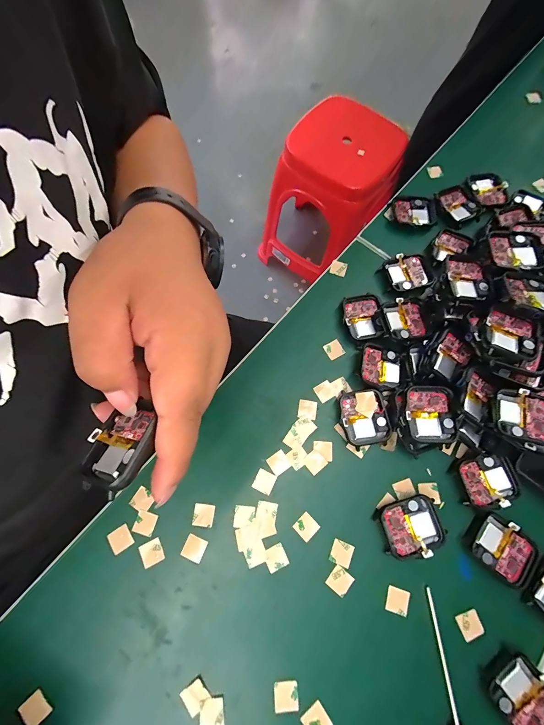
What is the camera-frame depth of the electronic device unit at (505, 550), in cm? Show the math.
Opposite edges: (471, 522), (532, 570)
True size across the line of sight ≈ 5.6 cm
Size in pixels = √((532 - 471)² + (570 - 522)²) = 78 px
Focal length ≈ 300 px
Distance from the camera = focal length · true size / size in pixels = 300 · 5.6 / 78 = 21.5 cm
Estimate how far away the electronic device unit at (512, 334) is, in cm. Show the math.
Opposite edges: (483, 336), (540, 336)
True size across the line of sight ≈ 4.3 cm
Size in pixels = 540 - 483 = 57 px
Distance from the camera = focal length · true size / size in pixels = 300 · 4.3 / 57 = 22.6 cm
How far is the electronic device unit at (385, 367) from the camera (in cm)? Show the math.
Opposite edges: (382, 348), (382, 391)
True size across the line of sight ≈ 3.7 cm
Size in pixels = 391 - 348 = 43 px
Distance from the camera = focal length · true size / size in pixels = 300 · 3.7 / 43 = 25.8 cm
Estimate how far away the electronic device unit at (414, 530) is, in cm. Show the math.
Opposite edges: (407, 498), (425, 559)
True size across the line of sight ≈ 4.7 cm
Size in pixels = √((425 - 407)² + (559 - 498)²) = 64 px
Distance from the camera = focal length · true size / size in pixels = 300 · 4.7 / 64 = 22.0 cm
